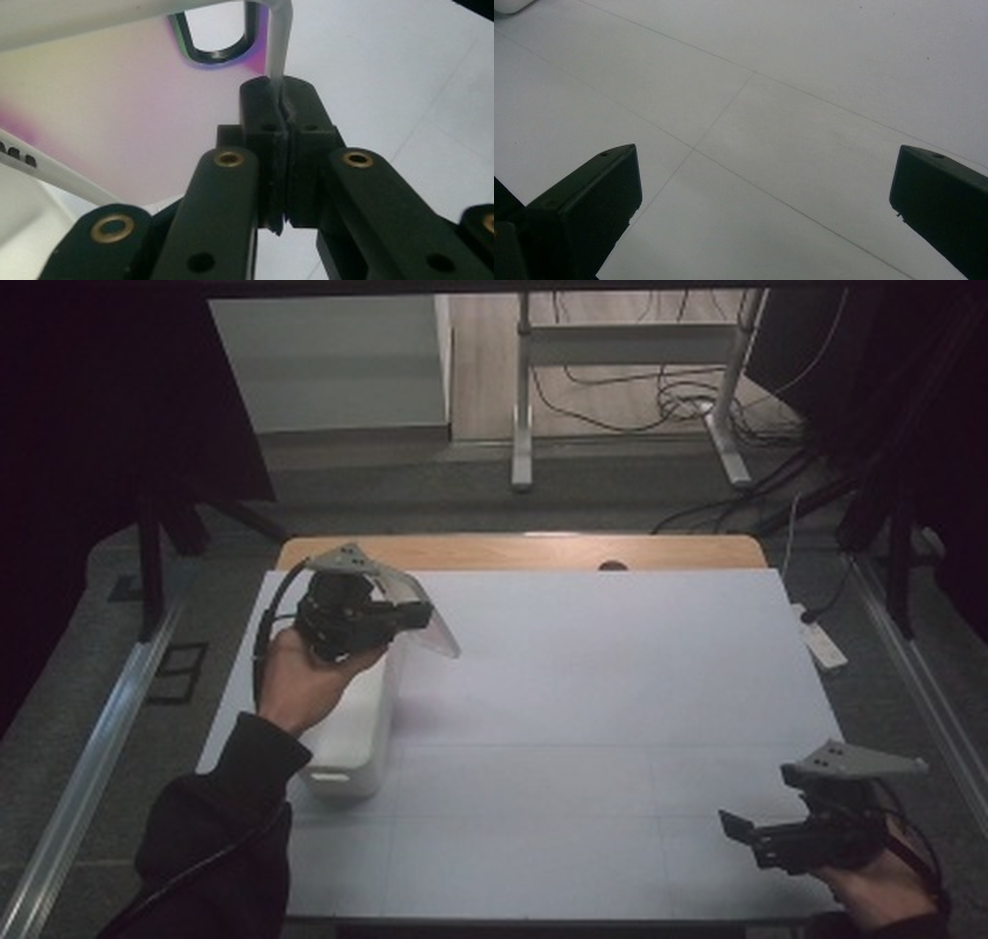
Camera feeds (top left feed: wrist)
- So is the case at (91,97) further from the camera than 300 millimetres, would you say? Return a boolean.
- false
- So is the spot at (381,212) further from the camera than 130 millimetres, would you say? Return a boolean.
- false
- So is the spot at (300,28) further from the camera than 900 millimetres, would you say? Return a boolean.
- false
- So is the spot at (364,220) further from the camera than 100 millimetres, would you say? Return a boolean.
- false
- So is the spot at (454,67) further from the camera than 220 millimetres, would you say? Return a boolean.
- true
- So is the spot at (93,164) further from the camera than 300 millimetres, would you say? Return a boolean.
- false
